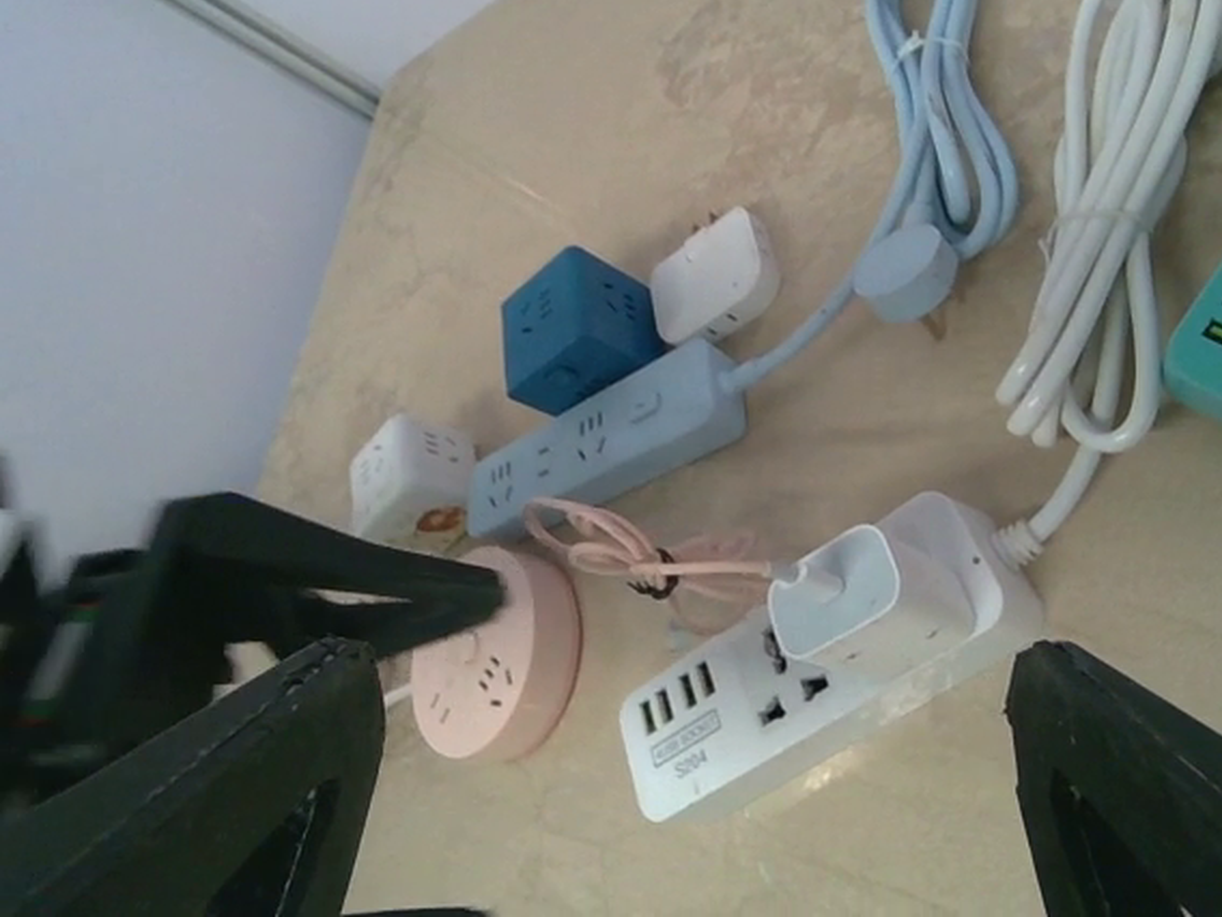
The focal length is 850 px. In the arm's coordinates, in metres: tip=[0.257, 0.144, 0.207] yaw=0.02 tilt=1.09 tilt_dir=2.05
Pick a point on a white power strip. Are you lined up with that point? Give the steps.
White power strip: at (739, 717)
Going straight down, the gripper lands at: (1165, 767)
Gap right in the picture ≈ -0.126 m
Gap up in the picture ≈ 0.018 m
Picture right, in the arm's axes = (cos(yaw), sin(yaw)) = (cos(0.02), sin(0.02)) = (1.000, 0.020)
Picture up, in the arm's axes = (-sin(yaw), cos(yaw)) = (-0.020, 1.000)
Move = gap right · picture right + gap up · picture up = -0.126 · (1.000, 0.020) + 0.018 · (-0.020, 1.000) = (-0.126, 0.015) m
Goal = tip + move = (0.257, 0.144) + (-0.126, 0.015) = (0.131, 0.159) m
Distance to move = √((-0.126)² + 0.015²) = 0.127 m
Lined up (within 0.02 m)? 0.127 ≥ 0.02, so no
